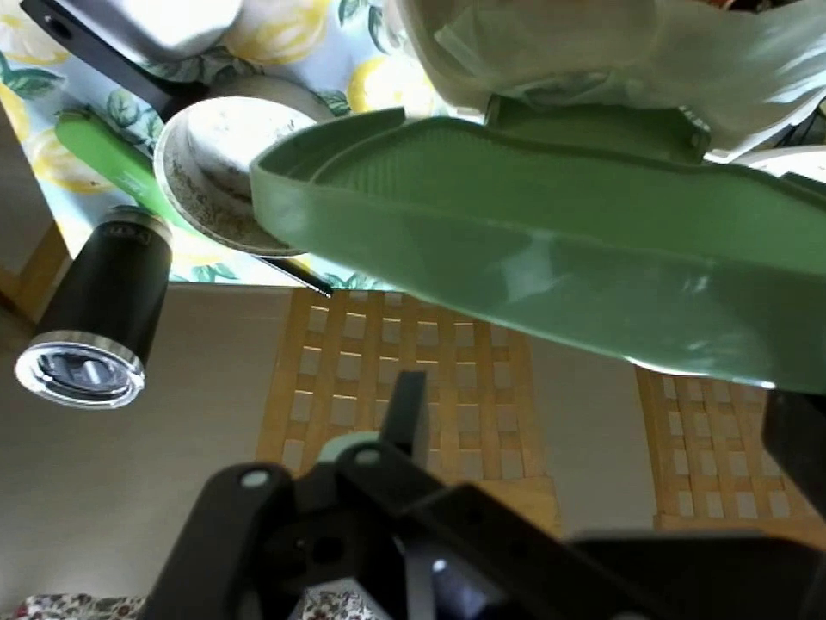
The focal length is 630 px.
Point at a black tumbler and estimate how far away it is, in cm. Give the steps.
Position in the image: (108, 293)
Opposite edges: (62, 405), (164, 225)
Size in the image = sqrt((164 - 62)^2 + (405 - 225)^2) = 207 px
True size: about 18.8 cm
Depth = focal length * true size / size in the image = 630 * 18.8 / 207 = 57.2 cm
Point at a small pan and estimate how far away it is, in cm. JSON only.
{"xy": [212, 164], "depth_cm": 58.0}
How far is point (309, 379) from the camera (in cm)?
88.2
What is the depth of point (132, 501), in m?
1.316
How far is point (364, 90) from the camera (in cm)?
53.2
